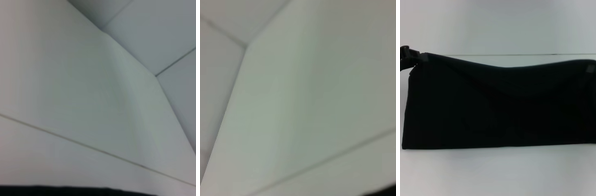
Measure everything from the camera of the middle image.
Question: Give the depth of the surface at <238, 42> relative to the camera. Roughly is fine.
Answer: 1197 millimetres

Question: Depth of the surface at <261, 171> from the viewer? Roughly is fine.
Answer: 670 millimetres

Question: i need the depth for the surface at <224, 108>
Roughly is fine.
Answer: 1071 millimetres

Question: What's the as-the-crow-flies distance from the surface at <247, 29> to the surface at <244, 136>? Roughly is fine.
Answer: 443 millimetres

